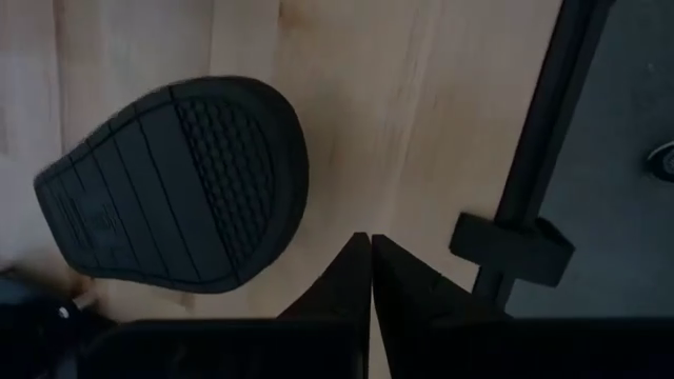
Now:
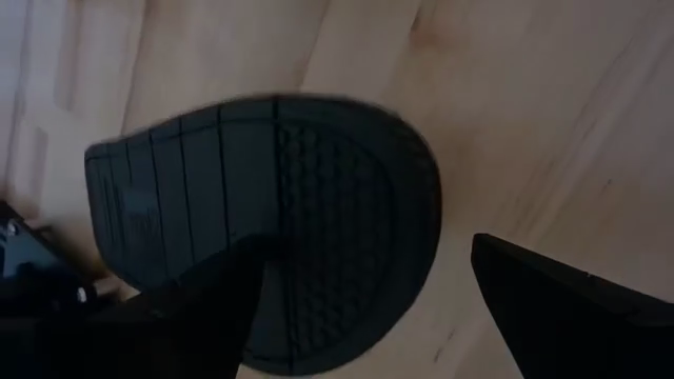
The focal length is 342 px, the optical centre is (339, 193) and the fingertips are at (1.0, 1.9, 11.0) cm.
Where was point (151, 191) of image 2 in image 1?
[102, 189]
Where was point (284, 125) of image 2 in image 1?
[180, 103]
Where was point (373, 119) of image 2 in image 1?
[236, 83]
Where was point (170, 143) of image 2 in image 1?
[105, 144]
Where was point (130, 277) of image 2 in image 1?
[104, 269]
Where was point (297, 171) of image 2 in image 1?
[198, 132]
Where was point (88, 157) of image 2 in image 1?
[39, 184]
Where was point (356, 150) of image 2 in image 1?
[231, 106]
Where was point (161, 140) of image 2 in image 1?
[98, 144]
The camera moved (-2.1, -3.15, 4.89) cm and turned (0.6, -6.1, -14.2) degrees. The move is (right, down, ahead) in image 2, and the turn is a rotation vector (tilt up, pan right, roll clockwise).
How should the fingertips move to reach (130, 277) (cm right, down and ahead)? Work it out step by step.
Same point in image 1: (104, 269)
Lens distortion: small
Corrected for the turn = (104, 269) rotated by (-0.6, 6.1, 14.2) degrees = (143, 216)
Disparity in y = 216 - 277 = -61 px
Pixels from centre = 216 - 193 = 23 px
Depth = (focal length * move down - pixels from centre * move ahead) / disparity = (342 * (-3.15) - 23 * 4.89) / (-61) = (-1077.3 - 112.47) / (-61) = -1189.77 / (-61) = 19.5 cm
Right of the camera ≈ -12.1 cm
Down from the camera ≈ 4.9 cm
Offset = (right, down, depth) - fingertips = (-12.1, 4.9, 19.5) - (1.0, 1.9, 11.0) = (-13.1, 3.0, 8.5) cm
Between the fingers? no
